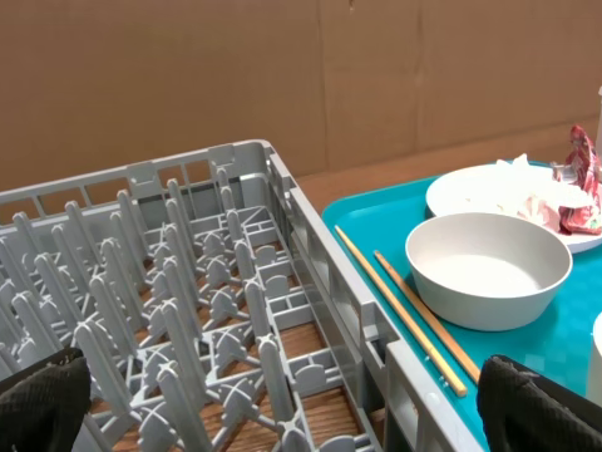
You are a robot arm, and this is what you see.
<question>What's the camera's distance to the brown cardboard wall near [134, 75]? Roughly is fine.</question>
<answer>about 504 mm</answer>
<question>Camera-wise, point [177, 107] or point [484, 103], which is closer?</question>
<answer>point [177, 107]</answer>
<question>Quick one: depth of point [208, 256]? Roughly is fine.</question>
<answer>about 418 mm</answer>
